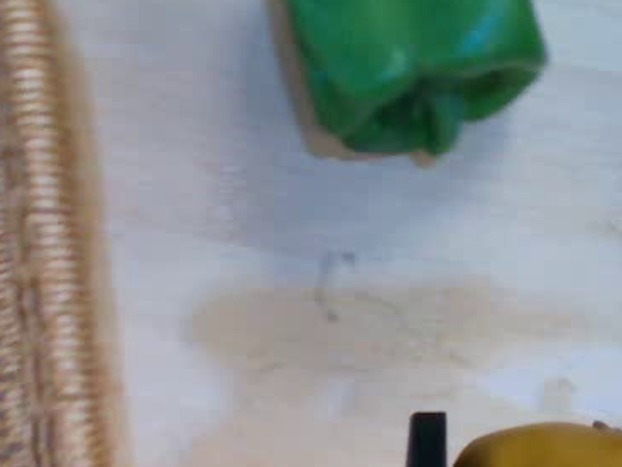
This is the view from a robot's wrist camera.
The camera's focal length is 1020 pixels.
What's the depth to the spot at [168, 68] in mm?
about 330 mm
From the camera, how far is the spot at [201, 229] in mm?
about 326 mm
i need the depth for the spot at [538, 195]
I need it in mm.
about 308 mm
